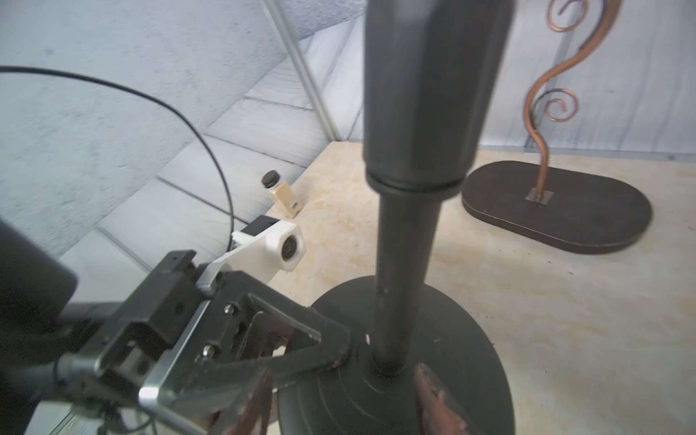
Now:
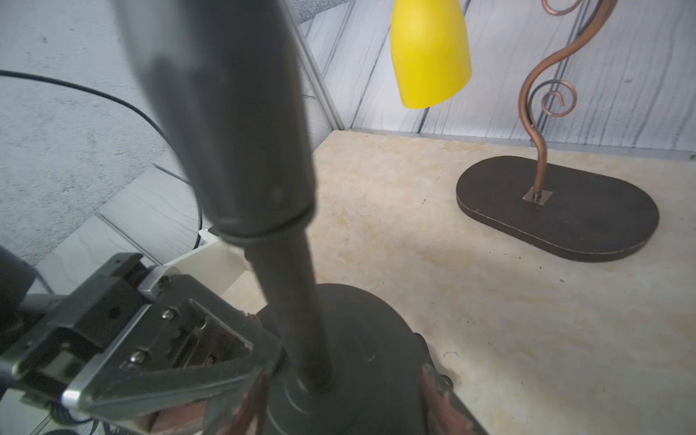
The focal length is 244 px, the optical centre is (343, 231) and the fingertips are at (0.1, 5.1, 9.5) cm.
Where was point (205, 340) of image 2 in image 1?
[253, 339]
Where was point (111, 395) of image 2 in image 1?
[192, 388]
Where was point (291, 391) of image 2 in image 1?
[367, 376]
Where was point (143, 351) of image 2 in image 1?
[213, 345]
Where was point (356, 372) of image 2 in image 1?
[423, 356]
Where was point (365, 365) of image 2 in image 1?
[434, 346]
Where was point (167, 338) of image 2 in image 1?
[232, 332]
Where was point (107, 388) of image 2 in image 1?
[187, 381]
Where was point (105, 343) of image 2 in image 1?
[173, 339]
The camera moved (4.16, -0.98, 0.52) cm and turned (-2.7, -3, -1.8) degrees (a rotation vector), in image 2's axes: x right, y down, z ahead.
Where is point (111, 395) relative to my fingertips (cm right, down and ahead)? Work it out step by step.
In image 1: (192, 388)
Lens distortion: small
Corrected for the turn = (192, 388) rotated by (2.7, 3, 1.8) degrees = (209, 364)
Shift in x = 209 − 111 = 98 px
Pixels from centre = 209 − 343 = -134 px
Depth = (focal length × move right − pixels from centre × move ahead) / shift = (244 × 4.16 − (-134) × 0.52) / 98 = (1015.04 − (-69.68)) / 98 = 1084.72 / 98 = 11.1 cm
Right of the camera ≈ -10.7 cm
Down from the camera ≈ 7.0 cm
From the fingertips = (right, down, depth) − fingertips = (-10.7, 7.0, 11.1) − (0.1, 5.1, 9.5) = (-10.8, 1.9, 1.6) cm
Between the fingers? no
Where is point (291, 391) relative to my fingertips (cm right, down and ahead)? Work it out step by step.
In image 1: (367, 376)
Lens distortion: small
Corrected for the turn = (367, 376) rotated by (2.7, 3, 1.8) degrees = (375, 363)
Shift in x = 375 − 291 = 84 px
Pixels from centre = 375 − 343 = 32 px
Depth = (focal length × move right − pixels from centre × move ahead) / shift = (244 × 4.16 − 32 × 0.52) / 84 = (1015.04 − 16.64) / 84 = 998.4 / 84 = 11.9 cm
Right of the camera ≈ -2.6 cm
Down from the camera ≈ 7.3 cm
From the fingertips = (right, down, depth) − fingertips = (-2.6, 7.3, 11.9) − (0.1, 5.1, 9.5) = (-2.7, 2.2, 2.4) cm
Between the fingers? no
